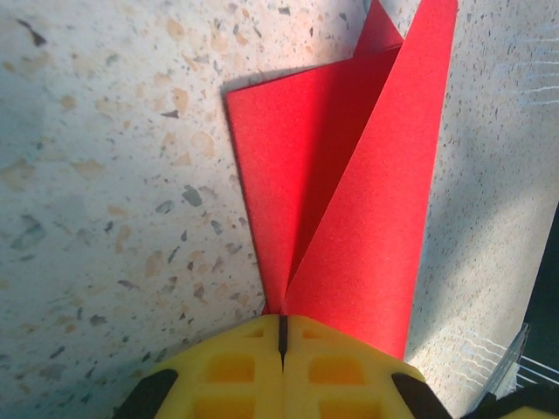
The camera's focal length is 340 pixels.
> Which has the larger depth value, point [161, 26] or the paper plane seen at [349, 201]?
the paper plane seen at [349, 201]
> Which has the larger depth value, point [422, 324] or point [197, 288]?
point [422, 324]
> Which has the larger depth value, point [365, 12] or point [228, 374]?
point [365, 12]
> Which has the larger depth value, point [533, 94] or point [267, 130]?
point [533, 94]
> Give the 3D distance separating point [161, 26] and the paper plane seen at [349, 201].
0.063 m
> How far off is point [365, 12] from point [228, 374]?
0.095 m
> Give the 3D distance separating point [422, 324] and point [267, 130].
0.158 m
